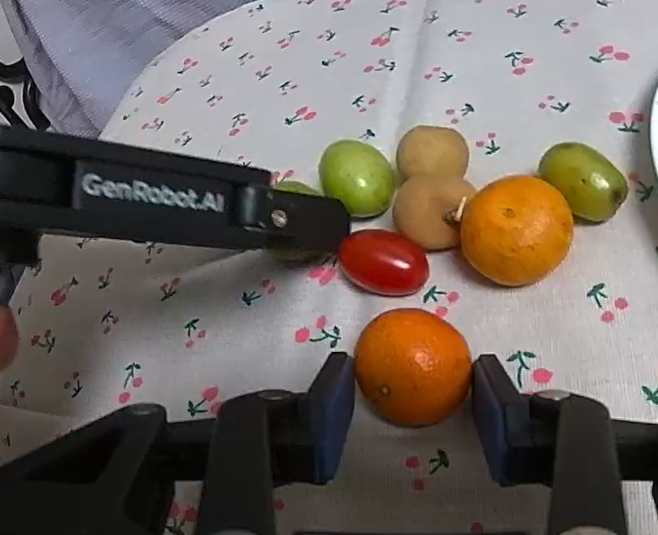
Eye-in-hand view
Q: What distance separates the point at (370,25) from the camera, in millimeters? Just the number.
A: 329
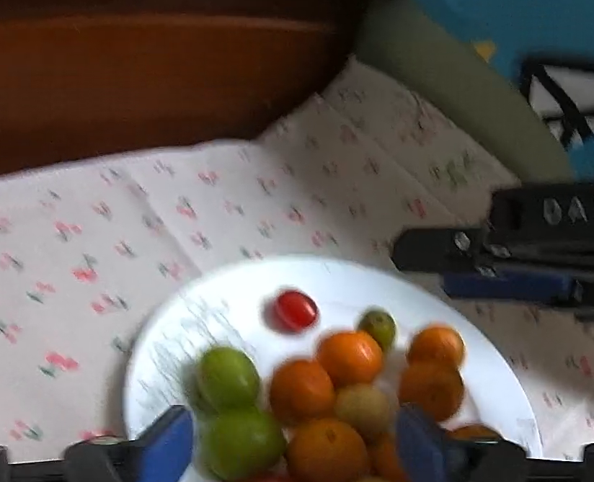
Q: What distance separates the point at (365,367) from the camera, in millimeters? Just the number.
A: 243
